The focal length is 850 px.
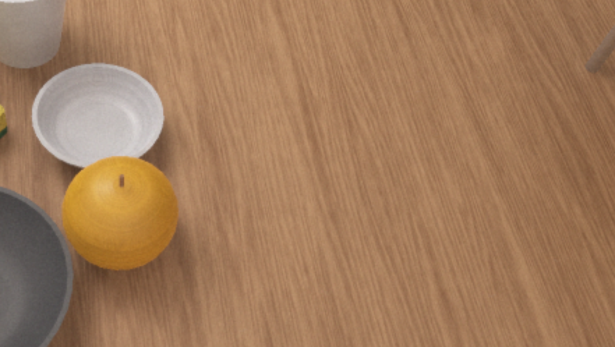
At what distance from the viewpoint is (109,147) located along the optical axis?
538mm

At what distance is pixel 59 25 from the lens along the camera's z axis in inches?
21.52

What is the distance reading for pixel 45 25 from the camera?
0.529 meters

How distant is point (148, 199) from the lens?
18.23 inches

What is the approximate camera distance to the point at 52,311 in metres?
0.459

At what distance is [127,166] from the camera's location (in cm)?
47.0

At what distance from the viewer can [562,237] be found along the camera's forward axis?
57.5 centimetres
